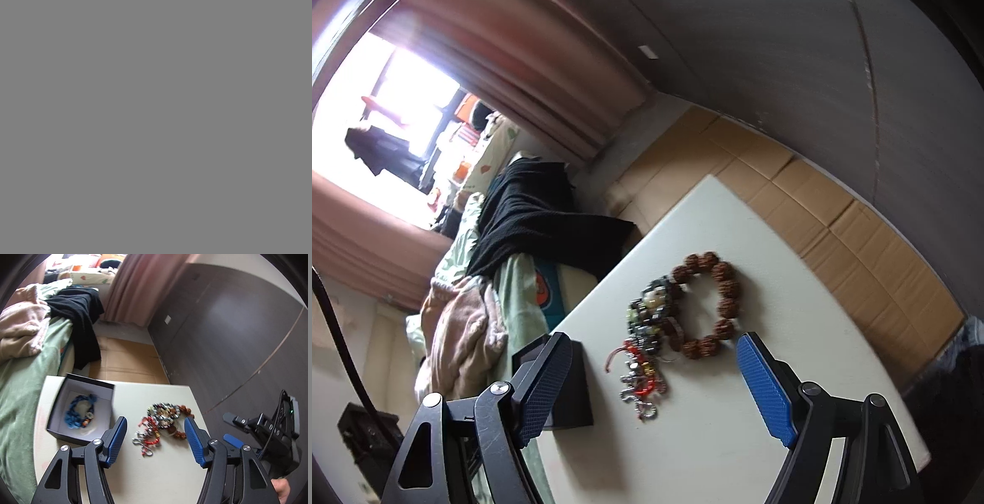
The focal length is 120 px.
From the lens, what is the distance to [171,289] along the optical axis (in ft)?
3.474

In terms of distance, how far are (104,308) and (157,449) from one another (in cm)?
147.8

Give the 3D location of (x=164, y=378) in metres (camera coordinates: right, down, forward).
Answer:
(0.088, -0.087, 1.078)

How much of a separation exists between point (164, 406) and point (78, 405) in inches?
7.74

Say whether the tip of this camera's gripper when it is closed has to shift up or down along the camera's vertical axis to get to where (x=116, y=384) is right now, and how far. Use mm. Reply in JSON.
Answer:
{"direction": "up", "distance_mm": 43}

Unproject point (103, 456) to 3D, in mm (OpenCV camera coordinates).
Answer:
(-34, 46, 64)

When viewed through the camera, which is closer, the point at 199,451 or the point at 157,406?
the point at 199,451

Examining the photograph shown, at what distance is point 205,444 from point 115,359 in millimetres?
1010

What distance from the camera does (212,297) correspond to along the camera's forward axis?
2.042 ft

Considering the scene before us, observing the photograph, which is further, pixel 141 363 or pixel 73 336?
pixel 141 363

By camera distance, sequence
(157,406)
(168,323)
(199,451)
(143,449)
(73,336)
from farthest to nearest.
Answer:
1. (168,323)
2. (73,336)
3. (157,406)
4. (143,449)
5. (199,451)

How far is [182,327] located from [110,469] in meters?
1.081

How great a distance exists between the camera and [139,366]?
1033 mm

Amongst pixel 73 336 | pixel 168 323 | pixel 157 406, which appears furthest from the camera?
pixel 168 323

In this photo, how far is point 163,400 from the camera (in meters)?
0.320

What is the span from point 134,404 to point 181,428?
0.443 ft

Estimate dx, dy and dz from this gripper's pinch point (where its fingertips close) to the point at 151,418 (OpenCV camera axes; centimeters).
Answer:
(-0.8, 3.3, 12.5)

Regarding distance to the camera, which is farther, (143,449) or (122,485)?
(143,449)

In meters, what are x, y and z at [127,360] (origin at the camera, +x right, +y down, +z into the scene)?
(-0.244, -0.246, 1.016)

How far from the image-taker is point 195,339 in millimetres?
803

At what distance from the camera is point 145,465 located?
0.646 feet

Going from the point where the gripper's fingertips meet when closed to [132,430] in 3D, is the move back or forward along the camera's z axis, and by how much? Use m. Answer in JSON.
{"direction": "forward", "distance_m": 0.103}

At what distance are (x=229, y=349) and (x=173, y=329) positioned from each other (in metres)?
0.646

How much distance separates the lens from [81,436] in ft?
0.563

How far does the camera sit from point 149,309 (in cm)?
125.0

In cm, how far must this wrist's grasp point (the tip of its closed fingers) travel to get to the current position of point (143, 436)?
12.3

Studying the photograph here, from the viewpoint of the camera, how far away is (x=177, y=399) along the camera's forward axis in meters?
0.344
